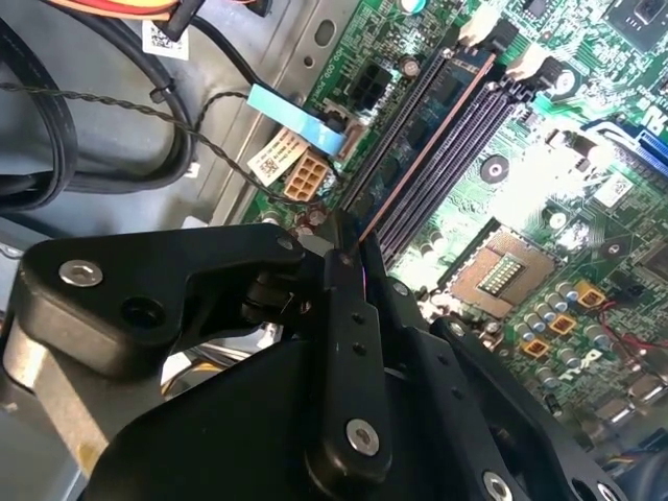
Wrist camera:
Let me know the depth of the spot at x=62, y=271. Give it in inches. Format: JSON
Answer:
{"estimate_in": 2.6}
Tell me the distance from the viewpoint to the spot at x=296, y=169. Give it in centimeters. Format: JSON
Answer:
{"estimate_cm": 15.7}
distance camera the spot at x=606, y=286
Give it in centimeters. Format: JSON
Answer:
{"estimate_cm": 20.1}
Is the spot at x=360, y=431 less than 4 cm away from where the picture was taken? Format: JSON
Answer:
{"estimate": false}
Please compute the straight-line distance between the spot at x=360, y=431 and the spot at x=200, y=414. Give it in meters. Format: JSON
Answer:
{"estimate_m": 0.024}
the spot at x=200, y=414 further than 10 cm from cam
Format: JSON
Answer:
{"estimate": false}
